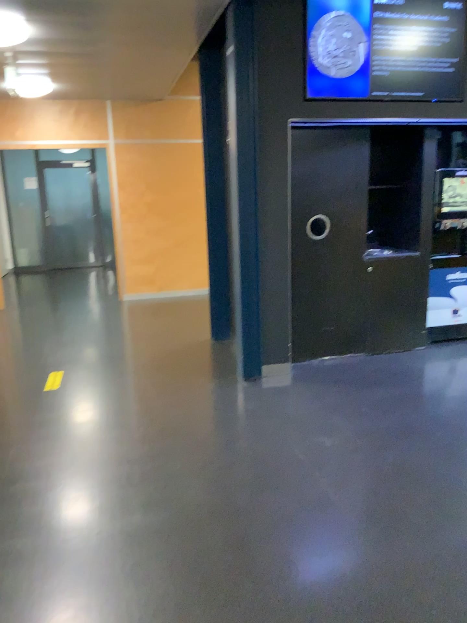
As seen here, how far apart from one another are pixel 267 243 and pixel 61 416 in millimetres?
1860

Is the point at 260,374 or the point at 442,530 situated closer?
the point at 442,530

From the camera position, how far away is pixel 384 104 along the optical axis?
12.4 feet

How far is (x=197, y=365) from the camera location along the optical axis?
4.41 metres

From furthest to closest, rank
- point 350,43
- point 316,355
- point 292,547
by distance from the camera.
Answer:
point 316,355, point 350,43, point 292,547

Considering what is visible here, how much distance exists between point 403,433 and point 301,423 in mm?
600

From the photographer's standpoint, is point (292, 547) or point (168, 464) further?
point (168, 464)

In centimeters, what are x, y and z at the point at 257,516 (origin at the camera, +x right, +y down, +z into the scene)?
(11, 93, 228)

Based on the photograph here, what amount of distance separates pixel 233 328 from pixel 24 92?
2869 millimetres

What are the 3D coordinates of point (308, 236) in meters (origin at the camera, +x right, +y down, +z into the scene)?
(0.60, -0.54, 4.07)

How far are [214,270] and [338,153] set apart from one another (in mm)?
1317

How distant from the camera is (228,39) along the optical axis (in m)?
3.39

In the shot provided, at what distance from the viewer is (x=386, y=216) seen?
475 centimetres

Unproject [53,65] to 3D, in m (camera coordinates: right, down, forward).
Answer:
(-1.54, -2.05, 4.44)

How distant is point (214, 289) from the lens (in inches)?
151

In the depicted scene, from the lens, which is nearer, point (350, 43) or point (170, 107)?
point (350, 43)

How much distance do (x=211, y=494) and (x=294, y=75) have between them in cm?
277

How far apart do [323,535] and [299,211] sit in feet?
8.27

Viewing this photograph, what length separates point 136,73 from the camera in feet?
15.3

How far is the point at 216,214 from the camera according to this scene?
3.78 metres

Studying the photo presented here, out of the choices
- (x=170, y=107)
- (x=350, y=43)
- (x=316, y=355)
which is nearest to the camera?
(x=350, y=43)

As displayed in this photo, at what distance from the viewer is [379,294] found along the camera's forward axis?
171 inches

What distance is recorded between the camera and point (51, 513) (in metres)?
2.34
